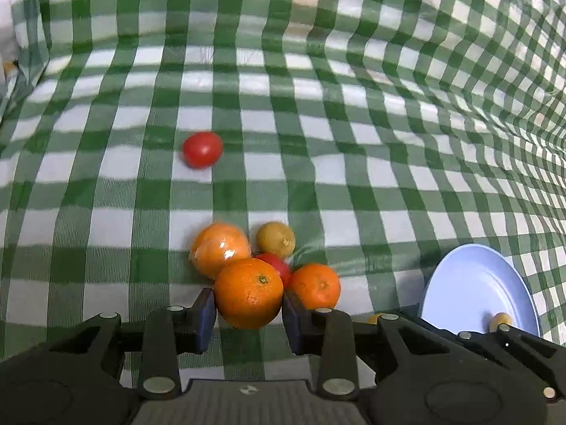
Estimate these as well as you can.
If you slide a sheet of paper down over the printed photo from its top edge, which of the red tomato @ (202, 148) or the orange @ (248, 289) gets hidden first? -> The red tomato
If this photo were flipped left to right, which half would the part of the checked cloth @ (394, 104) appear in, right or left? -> Left
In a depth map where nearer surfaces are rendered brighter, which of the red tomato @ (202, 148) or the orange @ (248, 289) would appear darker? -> The red tomato
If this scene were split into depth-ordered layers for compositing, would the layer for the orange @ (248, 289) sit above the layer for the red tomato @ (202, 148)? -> Yes
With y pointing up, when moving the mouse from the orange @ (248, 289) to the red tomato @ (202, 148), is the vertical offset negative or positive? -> Positive
